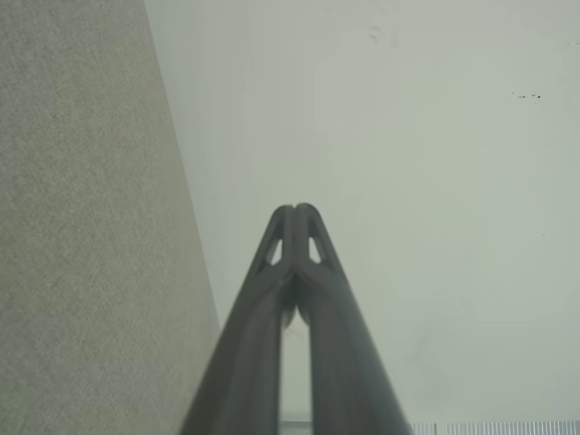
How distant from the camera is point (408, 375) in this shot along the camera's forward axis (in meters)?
0.996

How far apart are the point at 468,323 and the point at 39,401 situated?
0.847 meters

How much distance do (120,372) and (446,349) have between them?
825 mm

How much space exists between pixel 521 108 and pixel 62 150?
1.980ft

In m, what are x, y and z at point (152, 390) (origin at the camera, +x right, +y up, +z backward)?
(-0.114, -0.143, -0.317)

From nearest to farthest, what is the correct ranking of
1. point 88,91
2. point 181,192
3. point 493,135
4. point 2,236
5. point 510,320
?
point 2,236 < point 88,91 < point 181,192 < point 493,135 < point 510,320

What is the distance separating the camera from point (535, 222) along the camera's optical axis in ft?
2.159

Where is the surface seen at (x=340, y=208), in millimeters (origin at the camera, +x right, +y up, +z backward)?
(96, 17, -689)

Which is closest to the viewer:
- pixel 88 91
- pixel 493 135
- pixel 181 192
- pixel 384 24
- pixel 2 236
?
pixel 2 236

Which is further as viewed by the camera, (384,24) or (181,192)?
(384,24)

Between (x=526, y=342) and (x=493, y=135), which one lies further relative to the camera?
(x=526, y=342)

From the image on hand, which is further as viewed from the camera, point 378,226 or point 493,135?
point 378,226

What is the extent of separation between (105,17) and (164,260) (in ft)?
0.655

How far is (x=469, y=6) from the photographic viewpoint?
46.2 centimetres

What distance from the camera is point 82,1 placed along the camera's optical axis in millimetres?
216

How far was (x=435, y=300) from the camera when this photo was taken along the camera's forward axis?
2.673 ft

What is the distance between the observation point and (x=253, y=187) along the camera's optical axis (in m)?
0.666

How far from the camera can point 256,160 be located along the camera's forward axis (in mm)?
630

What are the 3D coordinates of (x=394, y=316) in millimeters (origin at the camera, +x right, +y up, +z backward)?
(250, -236, -880)

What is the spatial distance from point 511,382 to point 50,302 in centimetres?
108.7

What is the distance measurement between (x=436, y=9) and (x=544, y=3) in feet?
0.485

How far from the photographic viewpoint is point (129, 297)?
0.279 m

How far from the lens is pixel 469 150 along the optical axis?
596 millimetres
